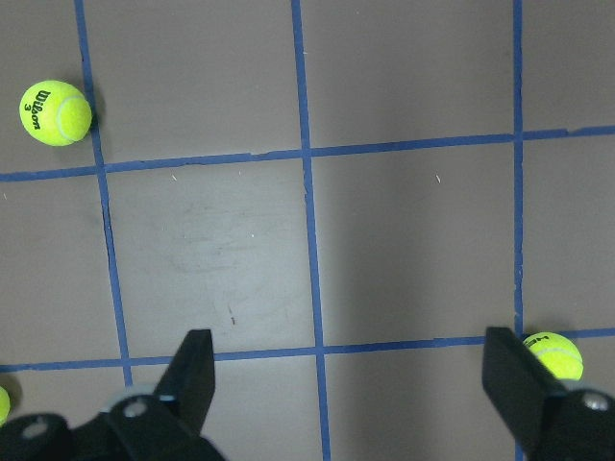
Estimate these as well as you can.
Where along the depth axis is the point at (533,378), counting from the camera? A rough figure will do.
=> Approx. 11 centimeters
The point at (290,208) is how far from the camera? A rough figure will do.
=> Approx. 53 centimeters
Any idea how far the point at (500,205) is from the point at (184,206)? A rough figure will do.
=> Approx. 37 centimeters
